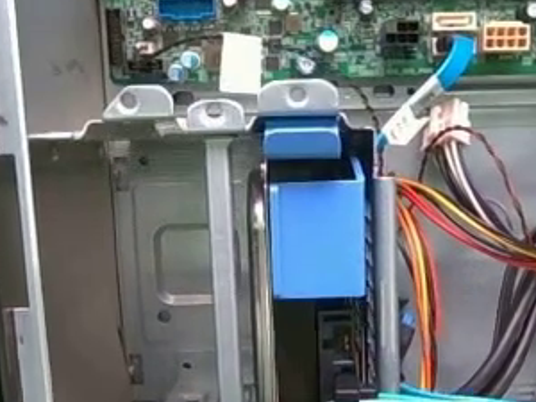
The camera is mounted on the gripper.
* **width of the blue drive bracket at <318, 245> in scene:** 2.1 centimetres.
